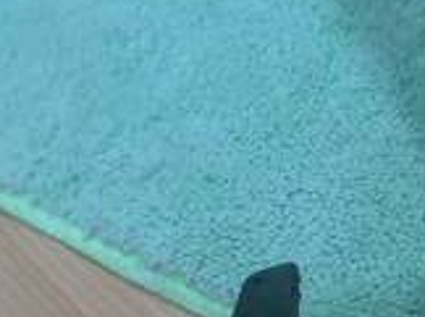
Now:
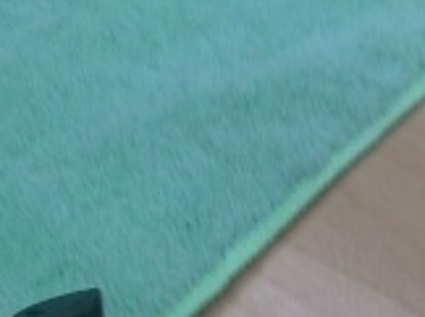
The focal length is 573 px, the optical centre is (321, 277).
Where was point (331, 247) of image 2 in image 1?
out of view
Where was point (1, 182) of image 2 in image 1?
[210, 67]
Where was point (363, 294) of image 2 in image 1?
out of view
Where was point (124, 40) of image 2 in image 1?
out of view
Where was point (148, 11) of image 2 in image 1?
out of view
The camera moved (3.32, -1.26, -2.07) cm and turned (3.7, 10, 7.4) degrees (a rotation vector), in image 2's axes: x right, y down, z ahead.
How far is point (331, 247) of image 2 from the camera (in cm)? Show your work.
Same point in image 1: out of view, so can't triangulate
Depth ≈ 15.5 cm
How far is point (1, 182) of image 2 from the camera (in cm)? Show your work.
Same point in image 1: (210, 67)
Lens distortion: small
With the camera's turn undone = (210, 67) rotated by (-3.7, -10, -7.4) degrees = (80, 121)
Shift in x = 80 − 1 = 79 px
Pixels from centre = 80 − 321 = -241 px
Depth = (focal length × move right − pixels from centre × move ahead) ÷ shift = (573 × 3.32 − (-241) × (-2.07)) ÷ 79 = (1902.36 − 498.87) ÷ 79 = 1403.49 ÷ 79 = 17.8 cm
